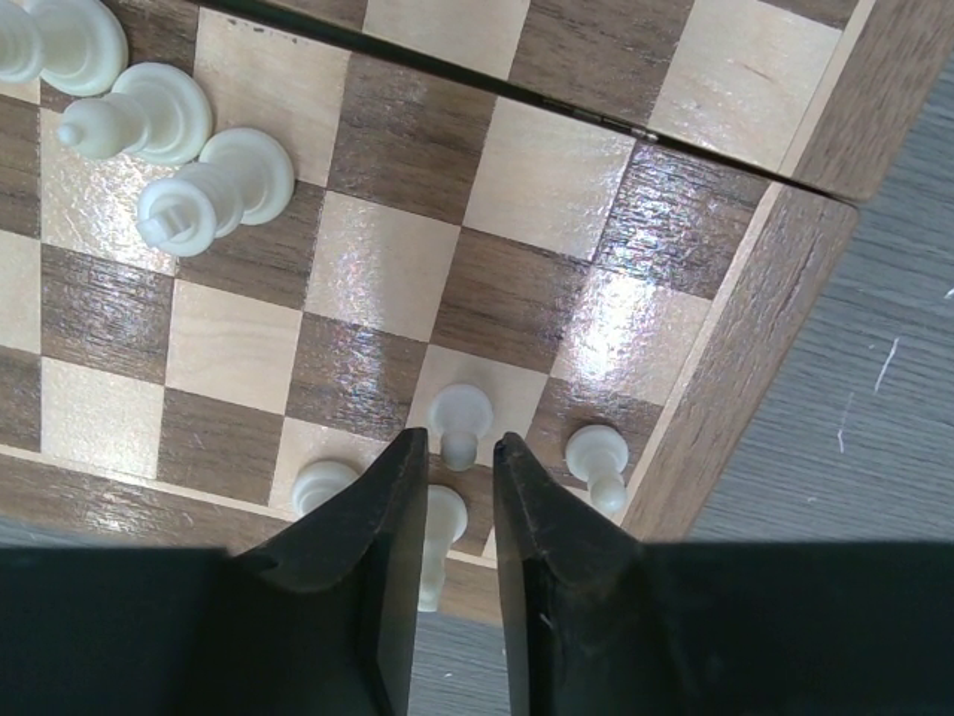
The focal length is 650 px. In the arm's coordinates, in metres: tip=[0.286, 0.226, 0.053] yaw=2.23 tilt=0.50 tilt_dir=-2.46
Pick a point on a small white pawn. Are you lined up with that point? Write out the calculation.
Small white pawn: pixel (596, 454)
Going straight down, the gripper lands at: (456, 444)
Gap right in the picture ~ 0.034 m
Gap up in the picture ~ -0.008 m
Picture right, in the arm's axes = (cos(yaw), sin(yaw)) = (cos(2.23), sin(2.23)) = (-0.612, 0.790)
Picture up, in the arm's axes = (-sin(yaw), cos(yaw)) = (-0.790, -0.612)
Move = gap right * picture right + gap up * picture up = 0.034 * (-0.612, 0.790) + (-0.008) * (-0.790, -0.612) = (-0.014, 0.032) m
Target = tip + move = (0.286, 0.226) + (-0.014, 0.032) = (0.272, 0.258) m
Length of the move = sqrt((-0.014)**2 + 0.032**2) = 0.035 m
Lined up (within 0.02 m)? 0.035 >= 0.02, so no
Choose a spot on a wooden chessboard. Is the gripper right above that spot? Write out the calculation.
Wooden chessboard: pixel (102, 388)
Going straight down, the gripper lands at: (456, 444)
Gap right in the picture ~ -0.090 m
Gap up in the picture ~ 0.006 m
Picture right, in the arm's axes = (cos(yaw), sin(yaw)) = (cos(2.23), sin(2.23)) = (-0.612, 0.790)
Picture up, in the arm's axes = (-sin(yaw), cos(yaw)) = (-0.790, -0.612)
Move = gap right * picture right + gap up * picture up = -0.090 * (-0.612, 0.790) + 0.006 * (-0.790, -0.612) = (0.050, -0.075) m
Target = tip + move = (0.286, 0.226) + (0.050, -0.075) = (0.336, 0.151) m
Length of the move = sqrt(0.050**2 + (-0.075)**2) = 0.090 m
Lined up (within 0.02 m)? 0.090 >= 0.02, so no
